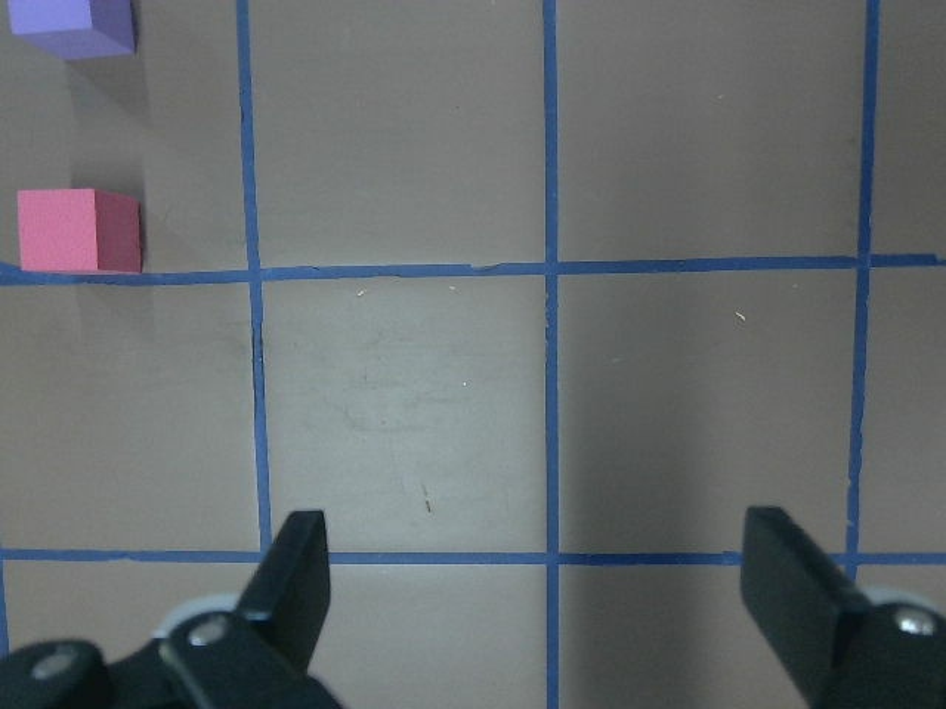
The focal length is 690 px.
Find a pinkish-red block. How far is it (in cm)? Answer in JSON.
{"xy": [74, 229], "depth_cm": 50.6}
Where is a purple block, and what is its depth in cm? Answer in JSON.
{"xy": [67, 28], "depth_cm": 49.7}
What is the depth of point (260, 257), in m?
0.56
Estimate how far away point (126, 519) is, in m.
0.59
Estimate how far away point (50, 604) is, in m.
0.60
